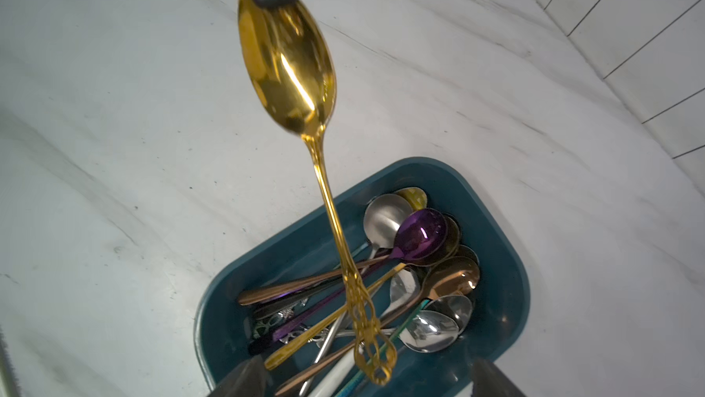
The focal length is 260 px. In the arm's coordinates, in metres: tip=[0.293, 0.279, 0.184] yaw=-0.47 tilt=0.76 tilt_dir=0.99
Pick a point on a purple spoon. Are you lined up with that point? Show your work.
Purple spoon: at (422, 231)
Going straight down, the gripper lands at: (349, 333)
Gap right in the picture ≈ 0.063 m
Gap up in the picture ≈ 0.085 m
Picture right, in the arm's axes = (cos(yaw), sin(yaw)) = (cos(-0.47), sin(-0.47)) = (0.892, -0.453)
Picture up, in the arm's axes = (-sin(yaw), cos(yaw)) = (0.453, 0.892)
Move = gap right · picture right + gap up · picture up = 0.063 · (0.892, -0.453) + 0.085 · (0.453, 0.892) = (0.095, 0.047) m
Goal = tip + move = (0.293, 0.279) + (0.095, 0.047) = (0.388, 0.326) m
Length of the move = √(0.095² + 0.047²) = 0.106 m
Lined up (within 0.02 m)? 0.106 ≥ 0.02, so no
